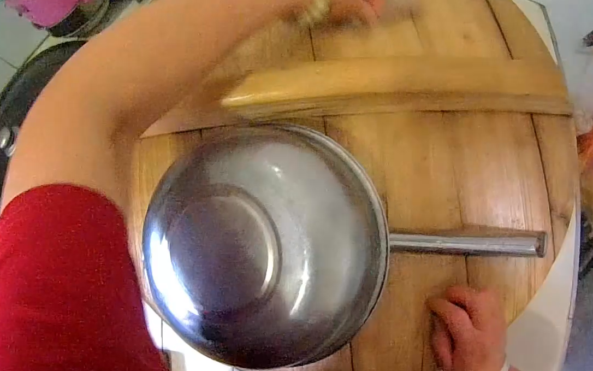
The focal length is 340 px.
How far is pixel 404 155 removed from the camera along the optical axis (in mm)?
333

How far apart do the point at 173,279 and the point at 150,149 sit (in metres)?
0.17

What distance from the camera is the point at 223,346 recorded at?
0.23m

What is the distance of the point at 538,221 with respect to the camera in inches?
12.56

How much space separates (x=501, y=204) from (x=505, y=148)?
0.07 metres

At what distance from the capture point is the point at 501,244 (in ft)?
0.93

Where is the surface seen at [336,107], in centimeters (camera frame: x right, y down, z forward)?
(4.0, -7.9, 33.1)

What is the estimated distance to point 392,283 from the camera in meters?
0.32

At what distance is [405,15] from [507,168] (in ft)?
0.71

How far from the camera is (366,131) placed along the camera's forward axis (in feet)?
1.10

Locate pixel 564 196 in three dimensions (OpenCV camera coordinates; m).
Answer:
(0.333, 0.009, 0.318)

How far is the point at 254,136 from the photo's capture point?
11.28 inches

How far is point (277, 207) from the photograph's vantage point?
0.21 m

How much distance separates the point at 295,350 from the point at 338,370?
0.11 metres

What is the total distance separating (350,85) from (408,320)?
237 mm

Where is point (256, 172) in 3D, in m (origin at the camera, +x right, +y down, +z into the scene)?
(-0.027, -0.009, 0.226)

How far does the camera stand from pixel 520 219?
32.0cm
